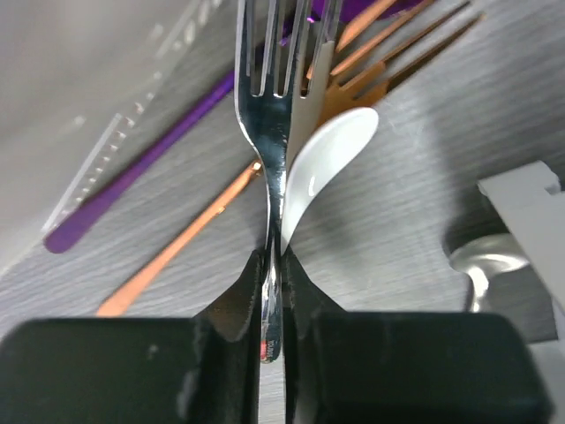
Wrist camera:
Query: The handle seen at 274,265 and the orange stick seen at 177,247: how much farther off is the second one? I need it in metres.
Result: 0.021m
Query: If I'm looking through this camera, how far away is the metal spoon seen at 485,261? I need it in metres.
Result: 0.126m
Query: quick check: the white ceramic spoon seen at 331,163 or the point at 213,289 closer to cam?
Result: The white ceramic spoon seen at 331,163
